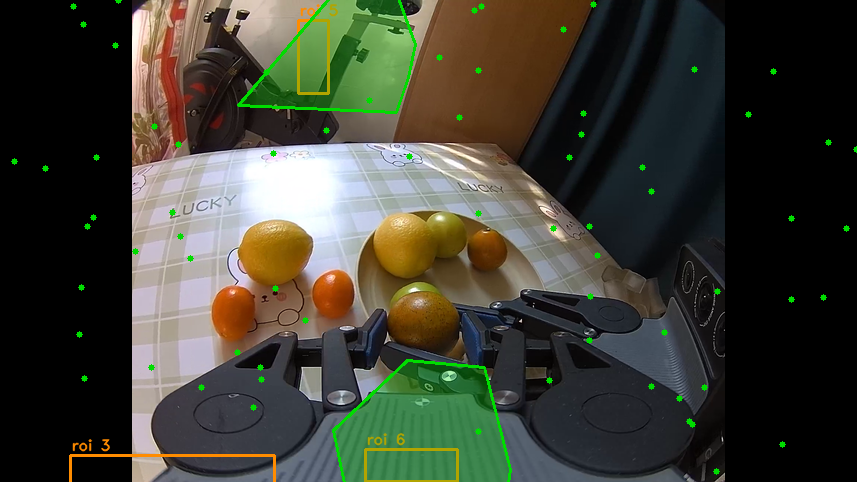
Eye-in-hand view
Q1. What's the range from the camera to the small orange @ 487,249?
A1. 27.6 cm

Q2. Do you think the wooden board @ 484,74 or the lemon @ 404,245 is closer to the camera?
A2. The lemon

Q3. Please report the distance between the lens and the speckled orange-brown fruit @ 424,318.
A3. 13.7 cm

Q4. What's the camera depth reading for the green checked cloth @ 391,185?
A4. 36.6 cm

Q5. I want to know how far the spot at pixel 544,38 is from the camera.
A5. 41.6 cm

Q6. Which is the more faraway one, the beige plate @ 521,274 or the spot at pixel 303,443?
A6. The beige plate @ 521,274

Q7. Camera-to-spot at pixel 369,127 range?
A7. 121.1 cm

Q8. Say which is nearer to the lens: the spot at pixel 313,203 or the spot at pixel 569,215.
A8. The spot at pixel 313,203

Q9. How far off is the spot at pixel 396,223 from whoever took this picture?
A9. 23.6 cm

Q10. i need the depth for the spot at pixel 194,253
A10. 20.5 cm

